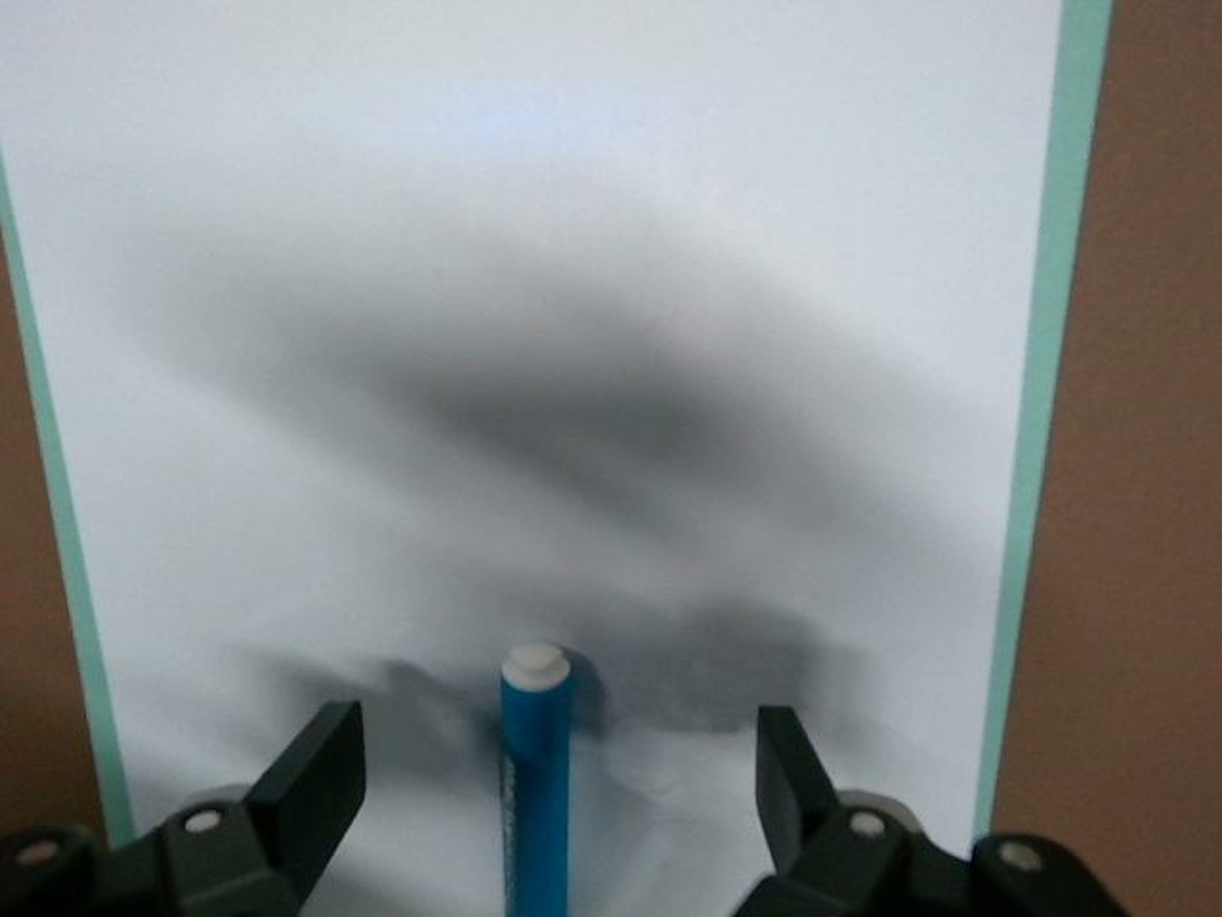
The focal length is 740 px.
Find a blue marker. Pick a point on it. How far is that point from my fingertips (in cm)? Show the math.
Where the fingertips would meet: pixel (567, 730), depth: about 16.4 cm
Blue marker: pixel (535, 784), depth: about 16.6 cm
Ahead = object depth - fingertip depth = 16.6 - 16.4 = 0.2 cm
Right of the fingertips: about -0.7 cm
Down from the fingertips: about 1.3 cm
Straight-line distance = sqrt(ahead^2 + right^2 + down^2) = sqrt(0.2^2 + (-0.7)^2 + 1.3^2) = 1.5 cm
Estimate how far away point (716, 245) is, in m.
0.152
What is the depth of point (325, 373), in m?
0.158
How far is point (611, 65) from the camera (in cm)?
14.5
